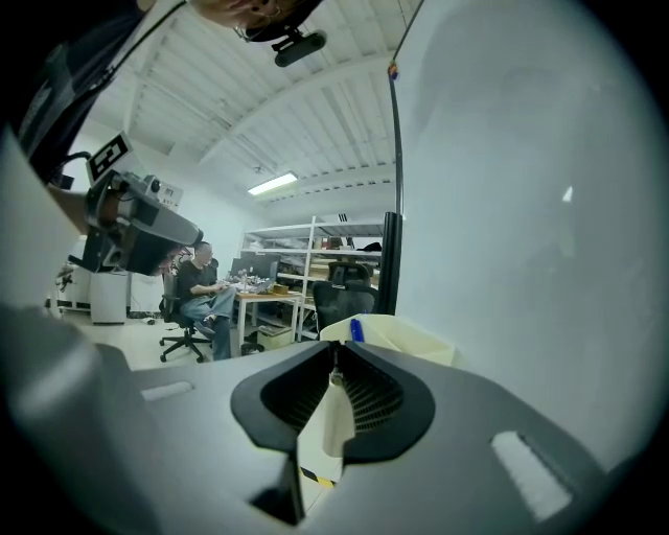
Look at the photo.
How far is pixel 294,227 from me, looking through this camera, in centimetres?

~257 centimetres.

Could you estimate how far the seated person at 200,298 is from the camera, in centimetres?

~125 centimetres.

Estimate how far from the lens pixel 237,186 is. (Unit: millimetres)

~2845 millimetres.

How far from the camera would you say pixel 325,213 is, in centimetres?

~327 centimetres.

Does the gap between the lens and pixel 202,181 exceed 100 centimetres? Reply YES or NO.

YES.

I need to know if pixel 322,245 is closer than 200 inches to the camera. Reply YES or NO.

YES.

